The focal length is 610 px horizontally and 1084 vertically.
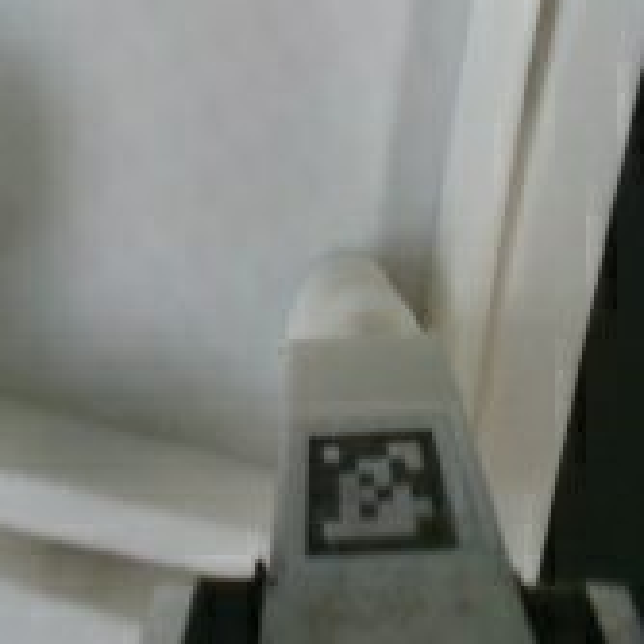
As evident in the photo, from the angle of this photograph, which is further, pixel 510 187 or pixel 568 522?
pixel 568 522

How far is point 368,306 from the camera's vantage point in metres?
0.138

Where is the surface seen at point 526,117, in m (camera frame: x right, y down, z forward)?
(0.045, -0.025, 0.131)

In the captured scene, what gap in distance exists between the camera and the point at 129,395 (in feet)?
0.488

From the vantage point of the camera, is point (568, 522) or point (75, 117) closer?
point (75, 117)

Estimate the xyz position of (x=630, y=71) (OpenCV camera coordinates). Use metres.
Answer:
(0.068, -0.031, 0.132)

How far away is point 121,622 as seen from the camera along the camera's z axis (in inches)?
5.43

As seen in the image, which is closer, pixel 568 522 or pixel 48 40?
pixel 48 40

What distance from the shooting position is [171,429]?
0.495 ft

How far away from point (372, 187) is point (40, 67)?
0.254 ft

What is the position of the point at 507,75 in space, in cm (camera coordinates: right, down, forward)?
(4.0, -3.0, 12.9)

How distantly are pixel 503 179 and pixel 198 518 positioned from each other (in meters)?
0.078

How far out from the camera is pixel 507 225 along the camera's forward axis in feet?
0.438

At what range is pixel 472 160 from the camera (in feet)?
0.462

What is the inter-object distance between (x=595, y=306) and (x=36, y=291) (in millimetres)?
144

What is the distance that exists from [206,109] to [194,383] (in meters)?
0.037

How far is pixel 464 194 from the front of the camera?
0.142 m

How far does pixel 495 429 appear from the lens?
0.139m

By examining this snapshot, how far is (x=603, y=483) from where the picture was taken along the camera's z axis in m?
0.175

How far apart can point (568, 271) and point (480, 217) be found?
2.3 centimetres

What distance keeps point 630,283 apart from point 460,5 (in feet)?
0.221
